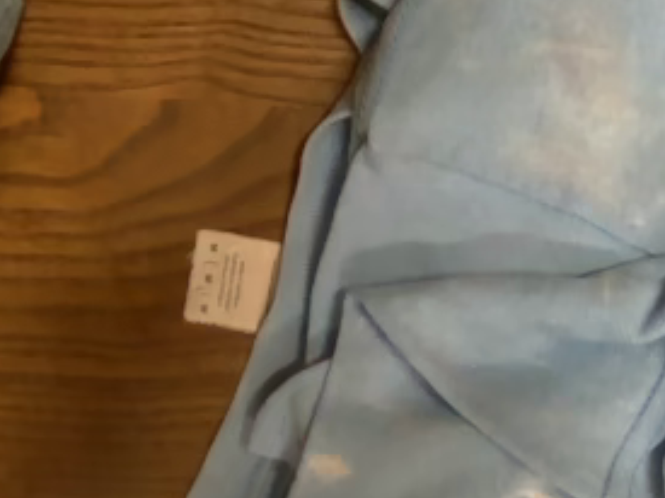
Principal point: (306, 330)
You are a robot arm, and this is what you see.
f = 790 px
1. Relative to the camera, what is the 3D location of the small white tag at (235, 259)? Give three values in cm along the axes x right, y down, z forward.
(-2.0, -2.0, 22.4)
